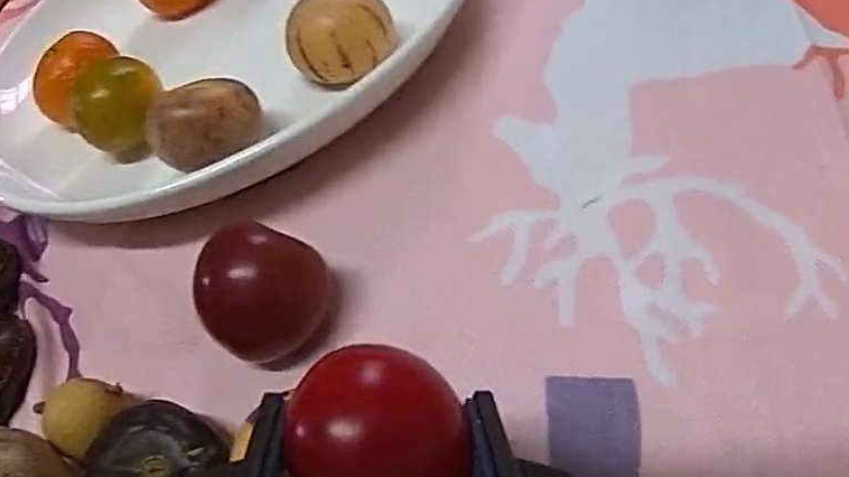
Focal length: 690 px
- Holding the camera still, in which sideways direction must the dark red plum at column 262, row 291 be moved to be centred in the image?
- Right.
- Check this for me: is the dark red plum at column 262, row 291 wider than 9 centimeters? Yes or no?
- No.
